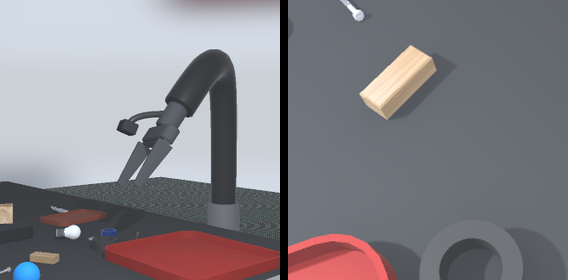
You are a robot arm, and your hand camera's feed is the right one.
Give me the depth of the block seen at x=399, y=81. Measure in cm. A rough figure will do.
28 cm
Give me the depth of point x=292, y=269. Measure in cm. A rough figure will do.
25 cm
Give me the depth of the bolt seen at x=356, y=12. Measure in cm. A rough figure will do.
34 cm
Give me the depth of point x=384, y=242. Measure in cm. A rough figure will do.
24 cm
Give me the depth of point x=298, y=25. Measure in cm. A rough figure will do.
35 cm
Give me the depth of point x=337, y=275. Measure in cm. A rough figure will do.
24 cm
